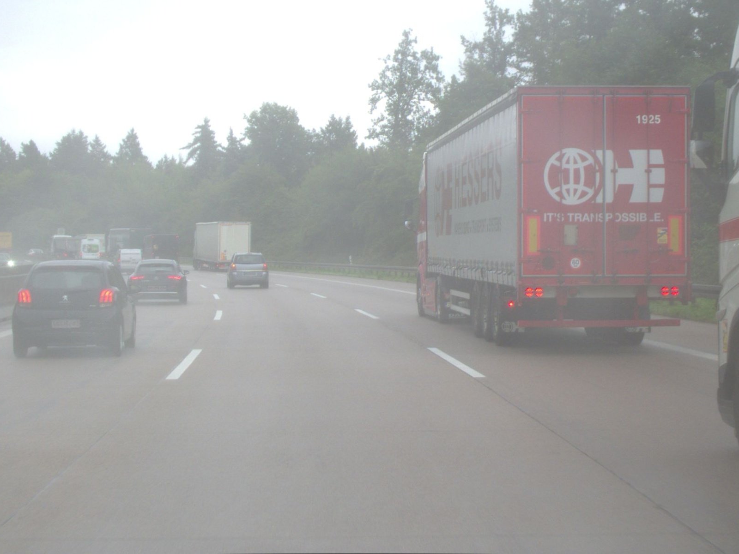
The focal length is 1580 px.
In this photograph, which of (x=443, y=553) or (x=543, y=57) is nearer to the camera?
(x=443, y=553)

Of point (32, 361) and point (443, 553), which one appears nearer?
point (443, 553)

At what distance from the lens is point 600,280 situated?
22424 mm

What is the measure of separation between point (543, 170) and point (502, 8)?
2.33 m

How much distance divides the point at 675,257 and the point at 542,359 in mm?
2365

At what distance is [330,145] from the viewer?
22402 mm

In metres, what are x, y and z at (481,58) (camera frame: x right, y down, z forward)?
(1.57, -3.05, 22.27)

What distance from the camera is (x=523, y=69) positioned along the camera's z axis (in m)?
22.3

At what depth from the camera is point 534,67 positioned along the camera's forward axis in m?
22.4

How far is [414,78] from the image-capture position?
22427 mm

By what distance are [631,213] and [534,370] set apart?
259cm

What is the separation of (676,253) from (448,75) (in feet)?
13.4

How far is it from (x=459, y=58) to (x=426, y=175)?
1.70m

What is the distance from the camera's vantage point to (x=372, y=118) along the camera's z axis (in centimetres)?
2235

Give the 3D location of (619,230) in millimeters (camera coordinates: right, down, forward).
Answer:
(3535, -659, 22421)

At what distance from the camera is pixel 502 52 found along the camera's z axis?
2225cm

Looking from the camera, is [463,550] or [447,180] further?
[447,180]

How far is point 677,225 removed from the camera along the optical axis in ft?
73.6

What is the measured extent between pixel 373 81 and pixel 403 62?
52cm

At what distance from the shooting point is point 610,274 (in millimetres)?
22385

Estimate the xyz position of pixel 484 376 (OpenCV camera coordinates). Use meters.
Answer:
(1.44, 1.23, 19.74)
